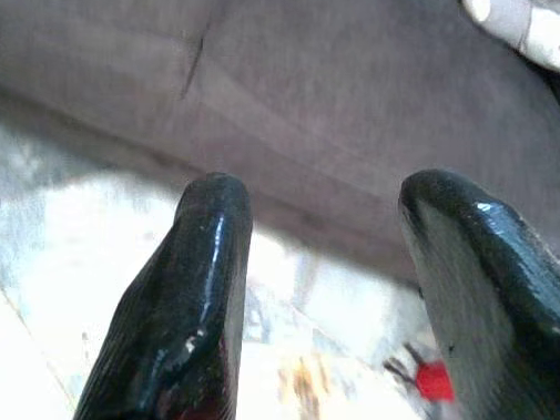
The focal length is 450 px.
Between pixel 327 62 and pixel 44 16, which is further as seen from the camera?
pixel 327 62

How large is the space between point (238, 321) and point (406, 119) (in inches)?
21.79

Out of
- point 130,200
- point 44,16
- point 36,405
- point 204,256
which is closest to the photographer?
point 204,256

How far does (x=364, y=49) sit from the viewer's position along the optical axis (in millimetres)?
581

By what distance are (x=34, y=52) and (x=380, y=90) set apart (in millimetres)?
405

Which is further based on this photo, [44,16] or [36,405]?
[36,405]

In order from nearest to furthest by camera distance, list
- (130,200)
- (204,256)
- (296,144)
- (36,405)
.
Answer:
(204,256), (296,144), (36,405), (130,200)

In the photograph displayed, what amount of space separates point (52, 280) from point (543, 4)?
95.7cm

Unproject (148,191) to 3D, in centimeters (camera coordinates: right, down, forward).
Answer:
(-22.5, -3.2, 74.9)

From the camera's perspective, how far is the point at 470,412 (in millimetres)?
75

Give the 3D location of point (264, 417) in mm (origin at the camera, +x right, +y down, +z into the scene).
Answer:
(-26, 333, 729)

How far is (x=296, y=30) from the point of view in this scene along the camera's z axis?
1.736 feet

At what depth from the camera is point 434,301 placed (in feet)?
0.30

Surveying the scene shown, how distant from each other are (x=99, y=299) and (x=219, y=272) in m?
0.66

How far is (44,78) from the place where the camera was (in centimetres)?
47.4

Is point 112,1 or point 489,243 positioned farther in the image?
point 112,1

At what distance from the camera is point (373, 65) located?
0.58 metres

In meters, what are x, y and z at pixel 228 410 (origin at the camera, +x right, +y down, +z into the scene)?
(-0.008, 0.030, 0.068)

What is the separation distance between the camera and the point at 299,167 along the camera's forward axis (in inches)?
21.89

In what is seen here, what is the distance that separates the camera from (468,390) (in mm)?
75

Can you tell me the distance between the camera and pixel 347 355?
0.84m

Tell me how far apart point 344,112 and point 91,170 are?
424 mm

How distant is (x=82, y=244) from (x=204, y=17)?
15.59 inches
